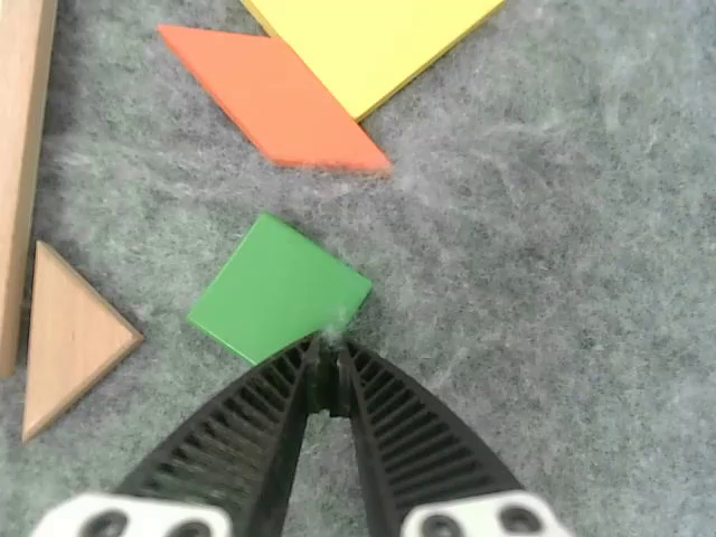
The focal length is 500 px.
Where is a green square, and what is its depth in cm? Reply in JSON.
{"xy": [281, 289], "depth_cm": 13.2}
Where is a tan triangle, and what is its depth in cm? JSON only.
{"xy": [67, 337], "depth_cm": 12.7}
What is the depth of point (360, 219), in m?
0.147
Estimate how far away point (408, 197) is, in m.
0.151
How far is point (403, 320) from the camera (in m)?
0.145
